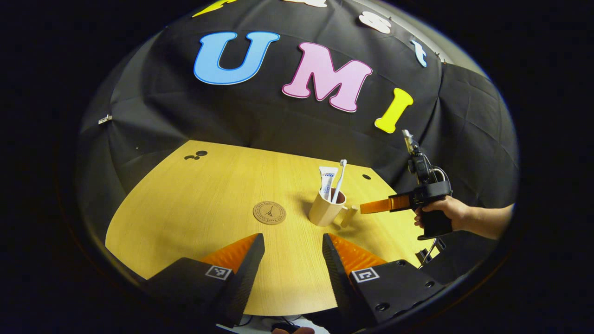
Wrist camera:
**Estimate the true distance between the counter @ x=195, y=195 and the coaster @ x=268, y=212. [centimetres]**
About 22.3 centimetres, straight-line.

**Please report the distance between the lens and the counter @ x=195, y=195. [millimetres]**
Roughly 350 millimetres from the viewpoint.

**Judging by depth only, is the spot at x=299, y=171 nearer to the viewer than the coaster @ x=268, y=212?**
no

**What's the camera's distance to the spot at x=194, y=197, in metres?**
Roughly 0.342 metres from the viewpoint.

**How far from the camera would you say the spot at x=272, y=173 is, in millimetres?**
I'd say 561 millimetres.

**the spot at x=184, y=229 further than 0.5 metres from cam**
no

